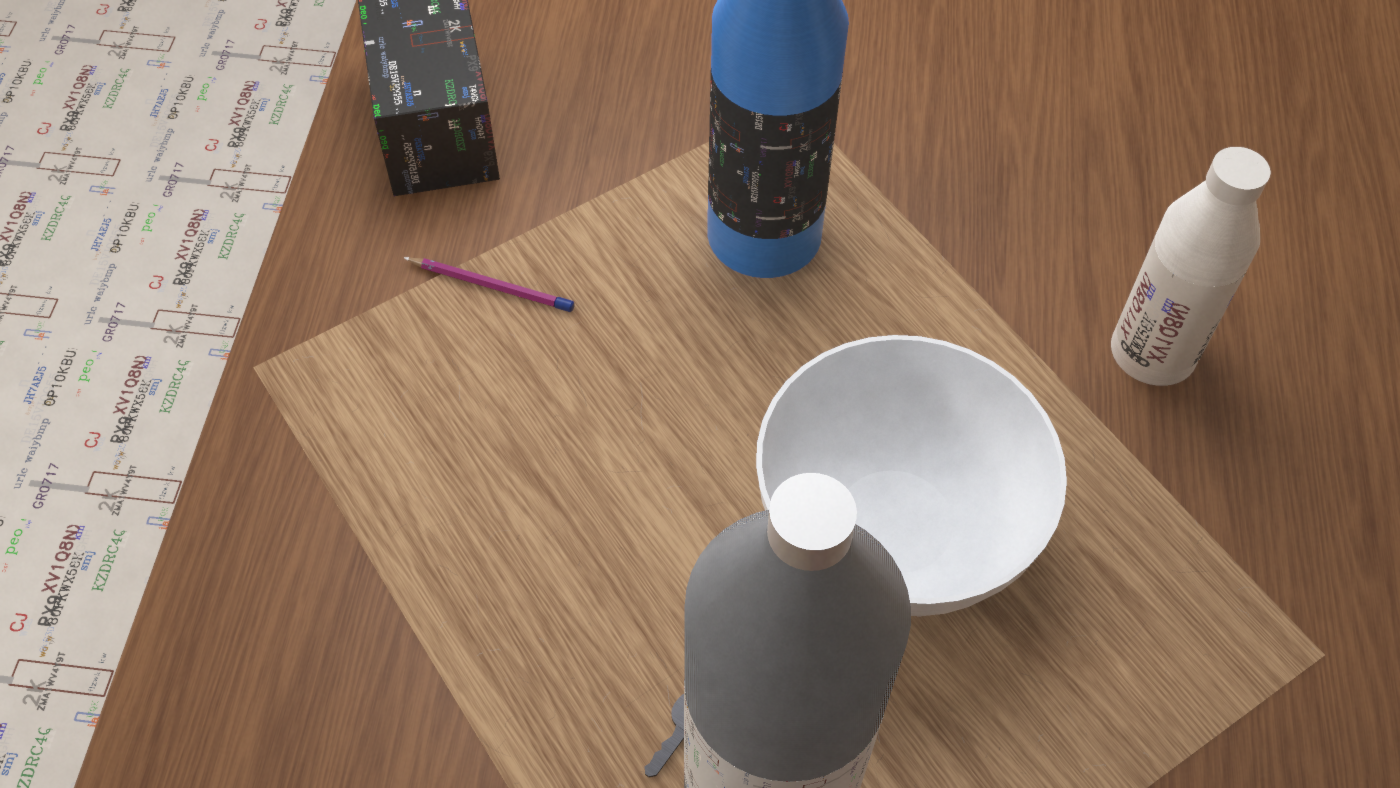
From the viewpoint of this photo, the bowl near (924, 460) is 33.9 inches away.
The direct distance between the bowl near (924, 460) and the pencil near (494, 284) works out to 11.6 inches.
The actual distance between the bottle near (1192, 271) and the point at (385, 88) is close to 19.9 inches.
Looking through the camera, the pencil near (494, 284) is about 36.6 inches away.
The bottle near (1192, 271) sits 31.9 inches from the camera.
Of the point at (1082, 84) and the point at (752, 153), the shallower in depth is the point at (752, 153).
